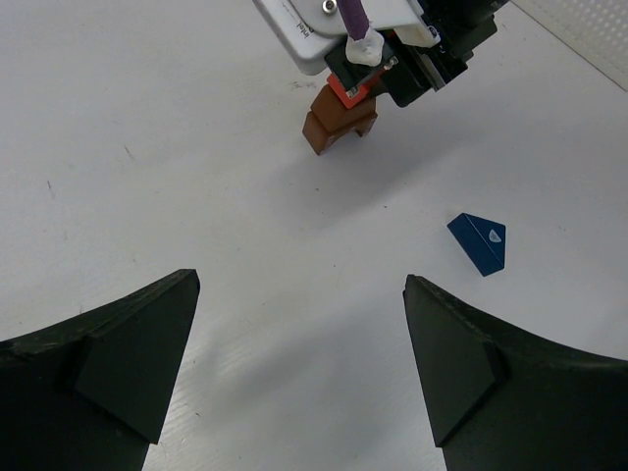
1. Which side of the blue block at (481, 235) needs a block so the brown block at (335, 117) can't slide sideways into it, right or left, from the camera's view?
Left.
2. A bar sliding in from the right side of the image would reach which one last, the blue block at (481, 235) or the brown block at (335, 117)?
The brown block.
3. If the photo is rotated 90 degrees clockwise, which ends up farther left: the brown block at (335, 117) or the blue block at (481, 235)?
The blue block.
